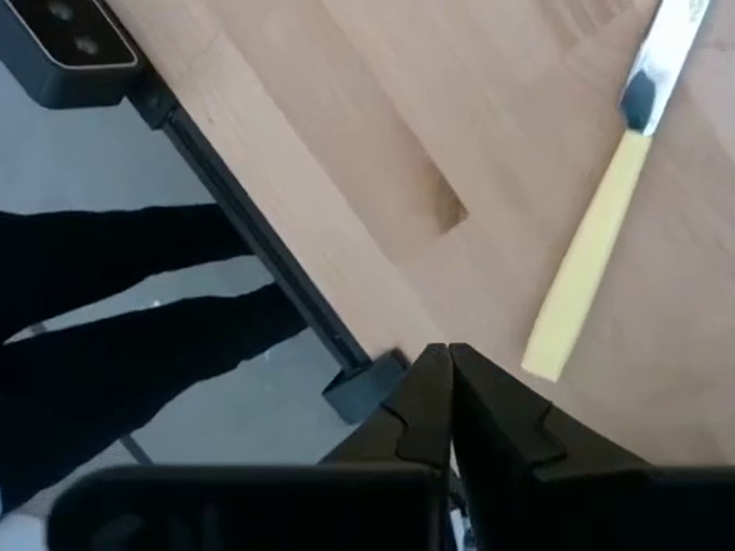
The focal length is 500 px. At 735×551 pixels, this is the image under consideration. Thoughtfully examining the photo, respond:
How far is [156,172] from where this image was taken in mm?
1330

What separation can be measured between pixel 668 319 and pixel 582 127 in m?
0.089

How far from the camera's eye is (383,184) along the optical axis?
230mm

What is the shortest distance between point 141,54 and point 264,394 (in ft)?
4.158

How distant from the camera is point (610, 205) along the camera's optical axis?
187mm

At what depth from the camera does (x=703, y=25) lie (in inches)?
6.39

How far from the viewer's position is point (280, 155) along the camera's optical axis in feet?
0.805

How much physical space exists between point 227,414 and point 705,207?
4.927 ft

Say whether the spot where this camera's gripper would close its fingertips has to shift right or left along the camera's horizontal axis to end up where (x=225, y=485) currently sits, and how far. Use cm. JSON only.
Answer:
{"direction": "left", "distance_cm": 2.7}

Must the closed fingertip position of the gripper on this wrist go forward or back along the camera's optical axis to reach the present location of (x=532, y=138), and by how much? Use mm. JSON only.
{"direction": "forward", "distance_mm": 89}

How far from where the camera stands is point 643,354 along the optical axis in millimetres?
211

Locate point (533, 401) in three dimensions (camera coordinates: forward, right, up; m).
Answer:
(0.074, 0.025, -0.019)

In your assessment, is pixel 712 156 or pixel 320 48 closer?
pixel 712 156

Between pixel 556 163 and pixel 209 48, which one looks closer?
pixel 556 163

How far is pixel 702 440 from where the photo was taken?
21.4cm

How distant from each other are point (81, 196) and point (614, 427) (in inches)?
62.57

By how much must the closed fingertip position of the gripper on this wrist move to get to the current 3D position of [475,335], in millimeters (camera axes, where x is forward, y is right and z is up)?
(132, 36, -10)

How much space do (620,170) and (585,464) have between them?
15.7 centimetres

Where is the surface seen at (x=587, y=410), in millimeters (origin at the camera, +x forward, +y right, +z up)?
(231, 106, -65)

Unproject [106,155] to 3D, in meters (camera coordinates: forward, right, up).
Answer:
(1.378, -0.705, 0.325)

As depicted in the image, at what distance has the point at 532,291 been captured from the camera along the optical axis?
22.1 centimetres

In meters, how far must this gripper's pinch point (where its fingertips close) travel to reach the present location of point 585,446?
0.049

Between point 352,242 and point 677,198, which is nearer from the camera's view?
point 677,198

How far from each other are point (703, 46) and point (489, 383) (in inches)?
6.31

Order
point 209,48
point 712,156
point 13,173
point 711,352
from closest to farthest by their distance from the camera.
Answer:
point 712,156 → point 711,352 → point 209,48 → point 13,173

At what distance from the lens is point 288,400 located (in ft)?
4.585

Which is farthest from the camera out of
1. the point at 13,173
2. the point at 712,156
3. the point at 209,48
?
the point at 13,173
